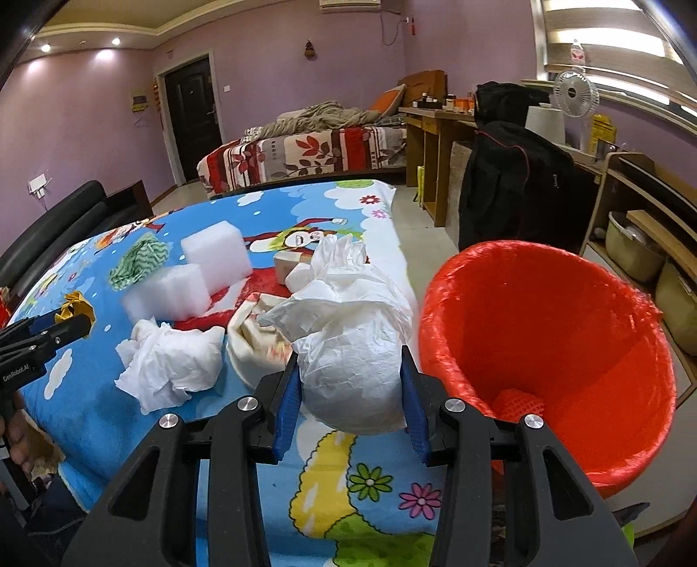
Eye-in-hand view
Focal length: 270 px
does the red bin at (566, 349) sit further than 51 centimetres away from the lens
no
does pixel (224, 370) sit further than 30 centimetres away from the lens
no
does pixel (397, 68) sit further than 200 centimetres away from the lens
yes
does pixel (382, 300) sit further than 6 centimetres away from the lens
yes
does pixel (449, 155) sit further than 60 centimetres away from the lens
yes
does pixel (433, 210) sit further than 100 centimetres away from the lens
yes
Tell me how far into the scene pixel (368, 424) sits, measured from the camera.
That's 10.3 centimetres.
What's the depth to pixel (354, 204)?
Looks like 43.8 centimetres.
